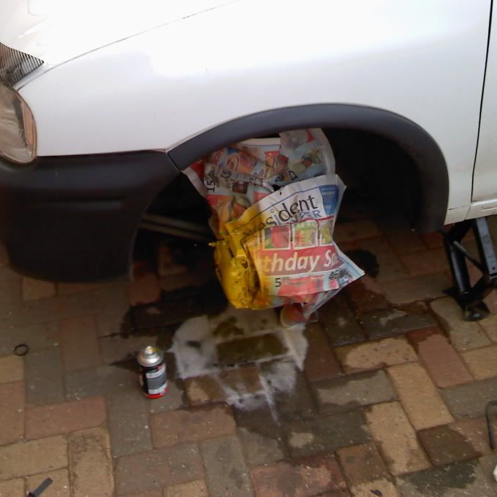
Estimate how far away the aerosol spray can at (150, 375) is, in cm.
215.4
